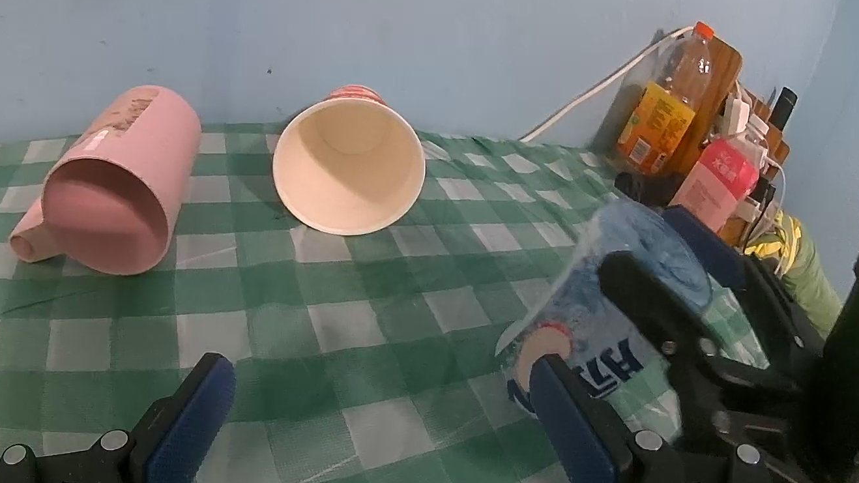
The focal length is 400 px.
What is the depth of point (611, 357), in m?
0.141
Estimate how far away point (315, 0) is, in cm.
27.8
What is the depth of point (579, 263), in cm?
14.6
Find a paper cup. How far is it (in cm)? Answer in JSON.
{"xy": [348, 159], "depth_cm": 28.6}
